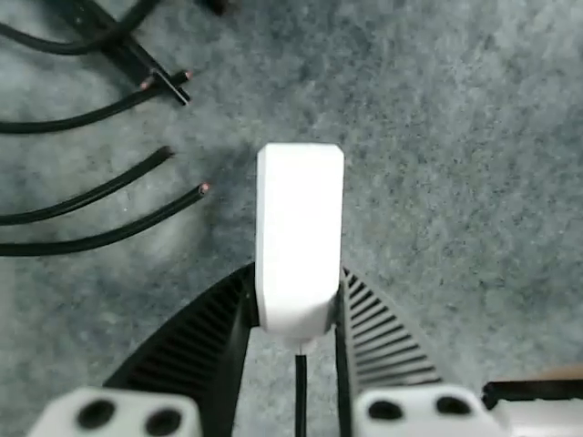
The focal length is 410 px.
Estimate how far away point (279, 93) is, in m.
0.13
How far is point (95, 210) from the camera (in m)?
0.15
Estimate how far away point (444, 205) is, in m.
0.15
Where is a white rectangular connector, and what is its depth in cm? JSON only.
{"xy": [301, 177], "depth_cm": 10.3}
